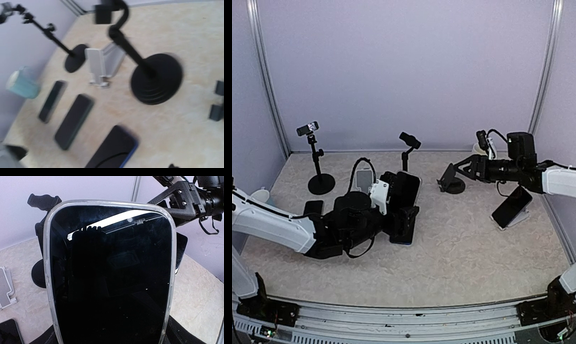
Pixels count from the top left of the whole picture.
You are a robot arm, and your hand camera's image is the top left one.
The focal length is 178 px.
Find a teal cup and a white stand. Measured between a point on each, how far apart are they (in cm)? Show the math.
Teal cup: at (22, 84), depth ≈ 62.8 cm
White stand: at (101, 64), depth ≈ 42.1 cm
Difference across the image ≈ 31.0 cm
Depth difference = 62.8 − 42.1 = 20.7 cm
Total distance = √(difference across the image² + depth difference²) = √(31.0² + 20.7²) = 37.3 cm
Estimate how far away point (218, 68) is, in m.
0.282
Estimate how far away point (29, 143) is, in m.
0.553
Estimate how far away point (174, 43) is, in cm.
37.3
